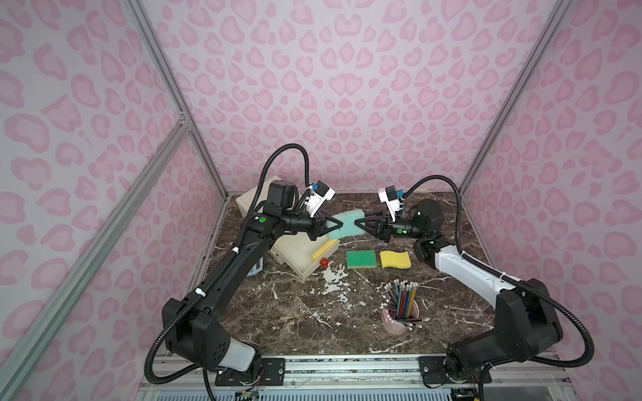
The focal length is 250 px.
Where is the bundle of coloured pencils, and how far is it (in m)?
(398, 297), 0.777 m
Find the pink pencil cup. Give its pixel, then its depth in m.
(392, 327), 0.825 m
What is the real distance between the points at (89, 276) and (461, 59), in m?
1.197
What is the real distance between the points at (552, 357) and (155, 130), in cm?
145.5
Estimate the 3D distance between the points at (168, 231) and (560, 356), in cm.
133.0
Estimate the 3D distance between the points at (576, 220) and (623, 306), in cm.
23.4
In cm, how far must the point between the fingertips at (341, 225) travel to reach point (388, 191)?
16.3
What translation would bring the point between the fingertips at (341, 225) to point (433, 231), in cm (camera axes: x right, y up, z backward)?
23.5, -1.2, 7.1
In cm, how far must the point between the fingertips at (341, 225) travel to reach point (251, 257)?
29.0
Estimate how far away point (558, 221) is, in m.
0.769
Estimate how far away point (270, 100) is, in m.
0.930
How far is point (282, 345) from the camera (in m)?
0.804
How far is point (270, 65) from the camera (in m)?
0.846
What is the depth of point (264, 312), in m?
0.872
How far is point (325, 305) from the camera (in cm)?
88.6
